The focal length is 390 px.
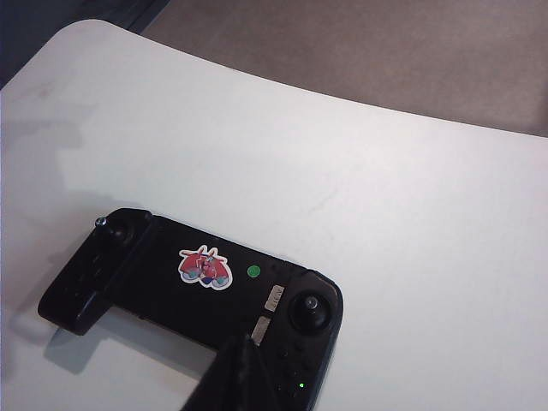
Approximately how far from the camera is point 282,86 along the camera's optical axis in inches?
16.38

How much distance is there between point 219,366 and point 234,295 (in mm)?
208

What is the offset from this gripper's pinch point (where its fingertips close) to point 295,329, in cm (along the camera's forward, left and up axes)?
(16.7, -2.0, -4.7)

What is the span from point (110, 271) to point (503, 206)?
319mm

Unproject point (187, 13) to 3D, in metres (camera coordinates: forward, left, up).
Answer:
(1.707, 0.397, 0.833)

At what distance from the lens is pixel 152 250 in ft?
1.039

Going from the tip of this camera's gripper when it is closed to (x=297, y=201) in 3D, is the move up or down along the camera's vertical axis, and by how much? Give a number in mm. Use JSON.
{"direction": "up", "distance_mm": 40}

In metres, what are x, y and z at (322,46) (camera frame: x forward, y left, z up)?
(1.501, -0.167, 0.606)

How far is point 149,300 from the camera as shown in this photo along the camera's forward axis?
29.6 cm

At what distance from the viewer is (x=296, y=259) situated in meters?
0.325

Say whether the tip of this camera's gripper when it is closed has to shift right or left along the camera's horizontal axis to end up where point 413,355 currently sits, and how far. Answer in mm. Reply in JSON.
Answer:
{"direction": "right", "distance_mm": 106}

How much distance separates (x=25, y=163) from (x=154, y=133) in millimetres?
142

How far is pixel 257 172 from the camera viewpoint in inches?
14.59

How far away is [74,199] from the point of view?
1.265 ft

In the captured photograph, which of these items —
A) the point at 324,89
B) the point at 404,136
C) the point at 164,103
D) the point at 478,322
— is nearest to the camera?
the point at 478,322

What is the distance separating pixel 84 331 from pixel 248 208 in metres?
0.162

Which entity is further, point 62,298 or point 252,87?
point 252,87

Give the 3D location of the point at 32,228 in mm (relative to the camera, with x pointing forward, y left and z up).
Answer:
(376, 237, -23)

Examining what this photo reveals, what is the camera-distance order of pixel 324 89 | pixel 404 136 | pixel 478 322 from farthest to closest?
1. pixel 324 89
2. pixel 404 136
3. pixel 478 322

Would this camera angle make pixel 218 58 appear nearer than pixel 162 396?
No

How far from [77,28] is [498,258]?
550 mm

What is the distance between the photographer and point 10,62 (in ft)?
4.333

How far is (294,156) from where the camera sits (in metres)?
0.373

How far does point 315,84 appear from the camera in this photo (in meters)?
1.421

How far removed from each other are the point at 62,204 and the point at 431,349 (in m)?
0.354

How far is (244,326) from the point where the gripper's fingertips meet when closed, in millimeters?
189
